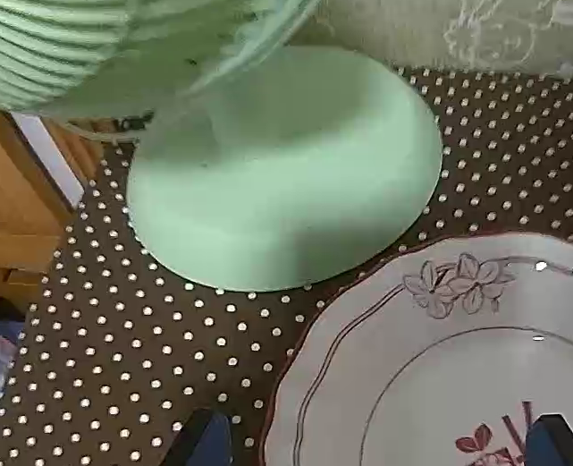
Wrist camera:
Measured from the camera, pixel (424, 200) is 26.0 centimetres away.
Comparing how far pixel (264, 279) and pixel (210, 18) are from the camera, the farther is pixel (264, 279).
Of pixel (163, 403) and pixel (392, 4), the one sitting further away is pixel (392, 4).
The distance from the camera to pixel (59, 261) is 28.6 centimetres.
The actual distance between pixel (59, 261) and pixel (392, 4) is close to 24.1 centimetres.
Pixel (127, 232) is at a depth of 28.9 centimetres.
